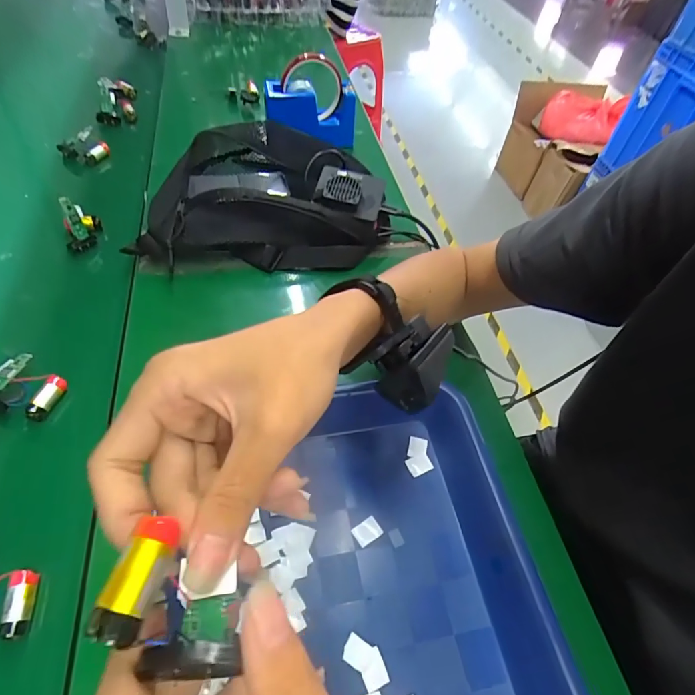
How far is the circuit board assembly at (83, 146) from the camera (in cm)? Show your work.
Edge pixels: (66, 160), (101, 140)
Real size ≈ 5.5 cm
Size in the image = √((101 − 66)² + (160 − 140)²) = 40 px
Focal length ≈ 430 px
Depth = focal length × real size / size in the image = 430 × 5.5 / 40 = 59.1 cm
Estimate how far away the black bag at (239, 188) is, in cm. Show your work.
Edge pixels: (147, 211), (388, 216)
Real size ≈ 28.2 cm
Size in the image = √((388 − 147)² + (216 − 211)²) = 241 px
Depth = focal length × real size / size in the image = 430 × 28.2 / 241 = 50.3 cm
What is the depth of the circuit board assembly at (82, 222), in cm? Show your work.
Edge pixels: (64, 196), (74, 253)
Real size ≈ 6.5 cm
Size in the image = √((74 − 64)² + (253 − 196)²) = 58 px
Depth = focal length × real size / size in the image = 430 × 6.5 / 58 = 48.2 cm
